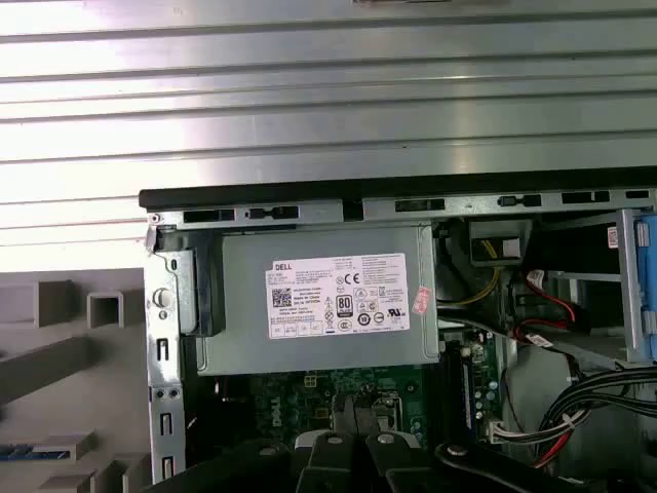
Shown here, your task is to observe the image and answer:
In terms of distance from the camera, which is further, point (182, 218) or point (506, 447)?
point (506, 447)

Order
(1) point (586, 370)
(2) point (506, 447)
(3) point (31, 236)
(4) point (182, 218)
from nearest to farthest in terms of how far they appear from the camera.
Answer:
(4) point (182, 218)
(1) point (586, 370)
(2) point (506, 447)
(3) point (31, 236)

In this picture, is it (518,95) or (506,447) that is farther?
(518,95)

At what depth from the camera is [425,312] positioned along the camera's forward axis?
0.737ft

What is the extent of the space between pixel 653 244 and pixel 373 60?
0.279m

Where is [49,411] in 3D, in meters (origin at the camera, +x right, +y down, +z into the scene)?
(-0.252, 0.145, 0.365)

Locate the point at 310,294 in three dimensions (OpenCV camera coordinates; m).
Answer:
(-0.009, 0.023, 0.224)

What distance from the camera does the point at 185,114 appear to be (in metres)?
0.381

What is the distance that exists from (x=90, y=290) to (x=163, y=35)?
249 mm

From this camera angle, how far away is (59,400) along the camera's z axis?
0.366 metres

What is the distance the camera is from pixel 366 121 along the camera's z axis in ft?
1.262

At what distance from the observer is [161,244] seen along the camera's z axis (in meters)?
0.212

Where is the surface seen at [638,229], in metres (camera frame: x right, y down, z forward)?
(0.174, -0.013, 0.225)

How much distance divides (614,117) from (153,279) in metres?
0.434

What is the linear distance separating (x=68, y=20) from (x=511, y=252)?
0.441 m

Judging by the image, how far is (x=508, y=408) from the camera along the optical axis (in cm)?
37.2

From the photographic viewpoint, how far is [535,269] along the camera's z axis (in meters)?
0.316

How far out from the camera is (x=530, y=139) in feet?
1.274

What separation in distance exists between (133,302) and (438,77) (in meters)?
0.348

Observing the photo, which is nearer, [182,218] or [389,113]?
[182,218]

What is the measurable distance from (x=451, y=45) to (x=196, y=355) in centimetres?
35.8

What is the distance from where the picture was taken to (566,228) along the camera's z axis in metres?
0.283

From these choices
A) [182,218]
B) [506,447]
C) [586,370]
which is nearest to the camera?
[182,218]
